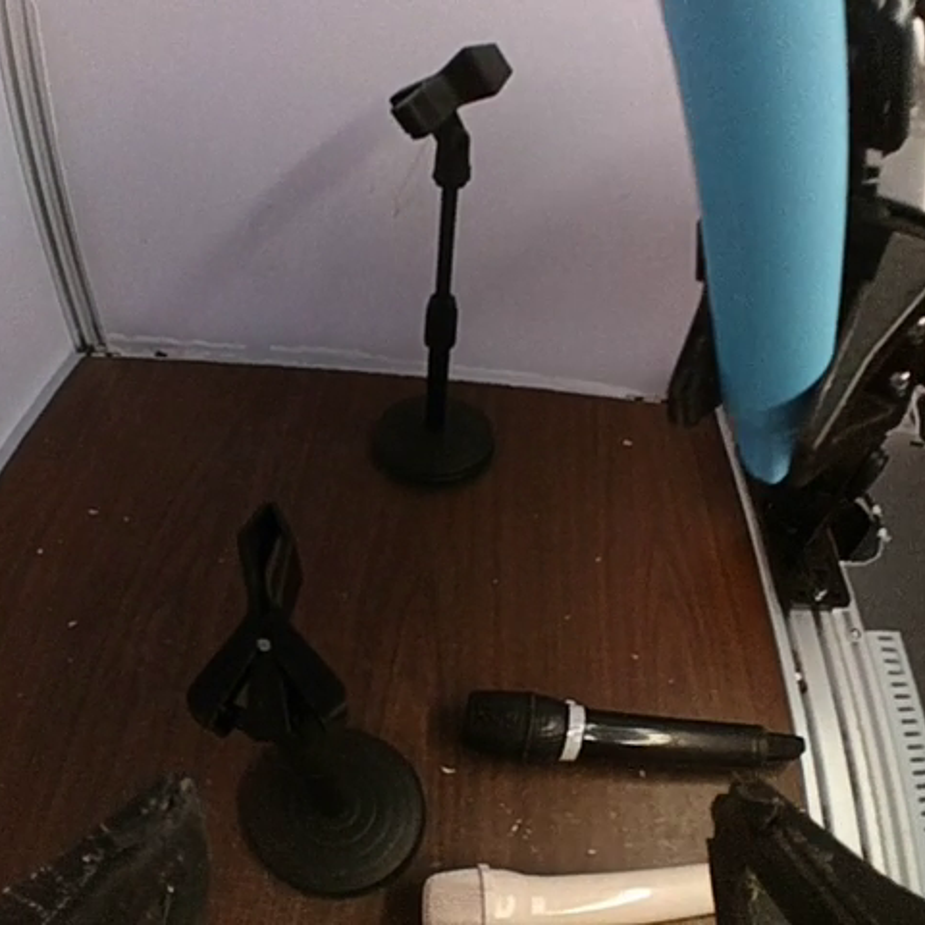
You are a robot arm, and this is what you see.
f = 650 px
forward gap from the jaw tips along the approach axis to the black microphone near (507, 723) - 0.211 m
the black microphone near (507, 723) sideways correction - Right 0.028 m
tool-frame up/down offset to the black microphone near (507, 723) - Down 0.193 m
